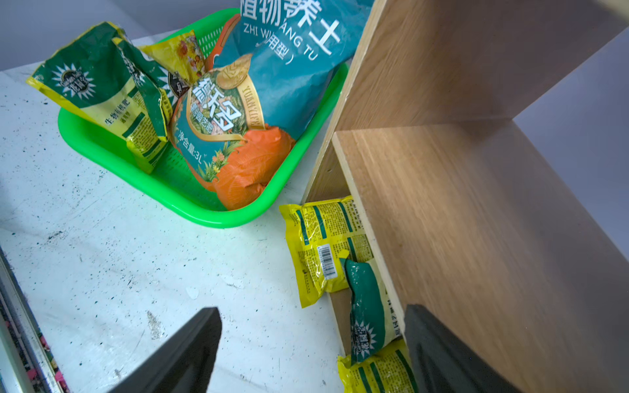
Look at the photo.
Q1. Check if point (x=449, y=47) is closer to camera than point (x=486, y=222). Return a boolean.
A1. True

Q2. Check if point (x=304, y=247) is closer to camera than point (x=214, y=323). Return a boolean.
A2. False

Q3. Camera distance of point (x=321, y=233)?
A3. About 30.0 centimeters.

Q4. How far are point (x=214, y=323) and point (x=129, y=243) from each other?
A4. About 27.9 centimeters.

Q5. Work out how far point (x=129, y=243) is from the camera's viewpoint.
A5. About 29.0 centimeters.

